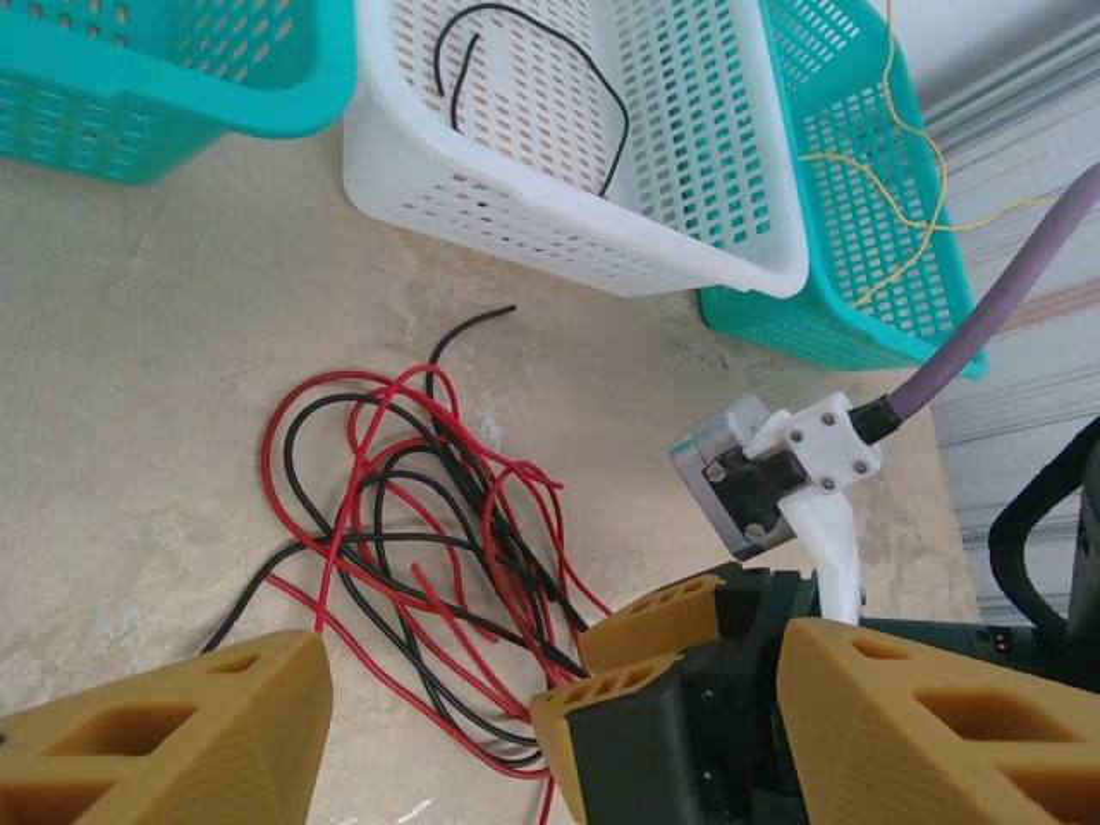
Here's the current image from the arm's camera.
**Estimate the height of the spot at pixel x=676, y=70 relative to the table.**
5.4 cm.

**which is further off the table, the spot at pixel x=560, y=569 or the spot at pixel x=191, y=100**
The spot at pixel x=191, y=100.

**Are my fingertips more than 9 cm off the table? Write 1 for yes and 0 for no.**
1.

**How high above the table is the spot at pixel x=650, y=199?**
2.5 cm.

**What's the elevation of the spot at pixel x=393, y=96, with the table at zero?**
10.5 cm.

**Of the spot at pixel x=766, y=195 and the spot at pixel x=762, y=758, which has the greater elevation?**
The spot at pixel x=762, y=758.

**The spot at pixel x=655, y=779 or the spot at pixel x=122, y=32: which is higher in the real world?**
The spot at pixel x=655, y=779.

